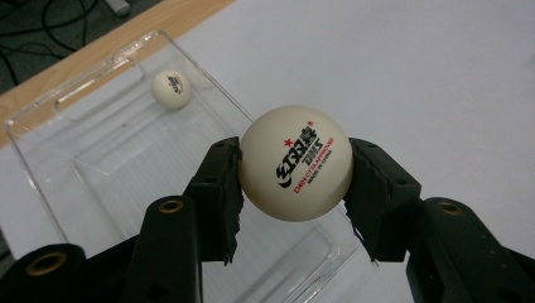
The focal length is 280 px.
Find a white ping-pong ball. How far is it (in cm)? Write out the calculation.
Location: (172, 85)
Endpoints: (152, 89), (191, 89)
Size in pixels = 191 − 152 = 39 px
Actual size ≈ 3.8 cm
Depth = focal length × actual size / size in pixels = 280 × 3.8 / 39 = 27.3 cm
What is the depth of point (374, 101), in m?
0.307
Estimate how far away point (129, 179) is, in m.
0.280
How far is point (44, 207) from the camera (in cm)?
25.6
